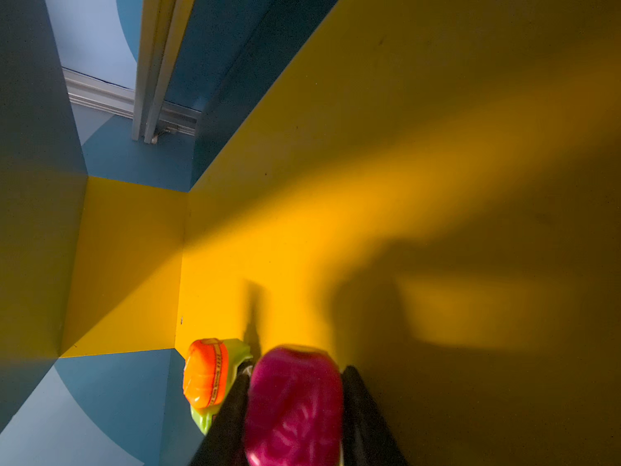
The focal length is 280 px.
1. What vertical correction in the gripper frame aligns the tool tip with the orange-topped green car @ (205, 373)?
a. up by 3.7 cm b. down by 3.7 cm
b
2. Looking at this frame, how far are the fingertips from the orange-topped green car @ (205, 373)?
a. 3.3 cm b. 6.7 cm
b
